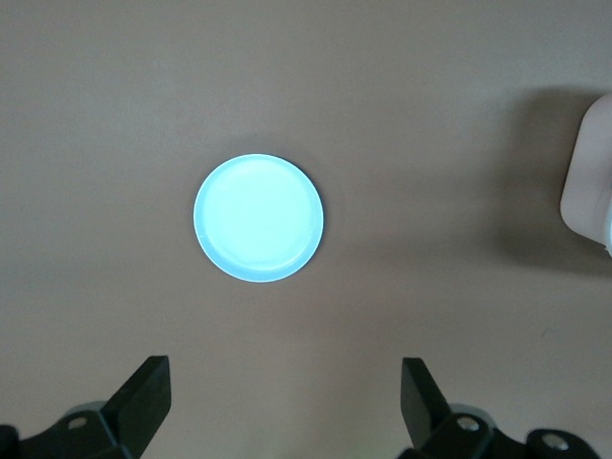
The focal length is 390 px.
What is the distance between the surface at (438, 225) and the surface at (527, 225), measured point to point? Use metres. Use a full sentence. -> The distance from the surface at (438, 225) to the surface at (527, 225) is 0.130 m.
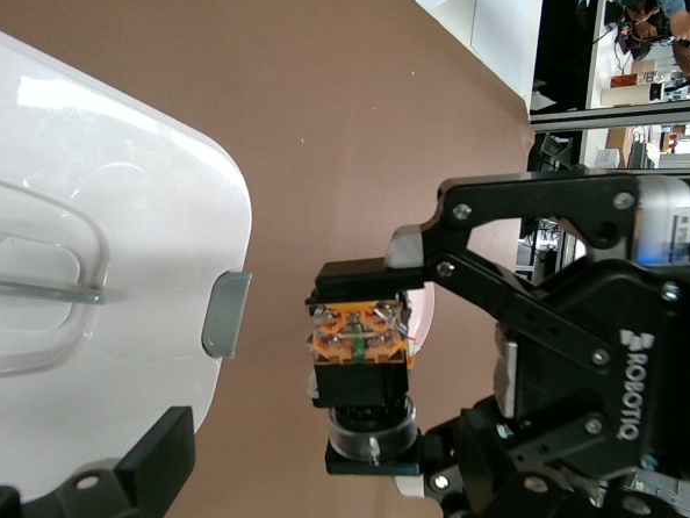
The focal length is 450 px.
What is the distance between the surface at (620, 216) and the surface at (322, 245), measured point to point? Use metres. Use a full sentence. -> The distance from the surface at (620, 216) to the surface at (322, 245) is 0.492 m.
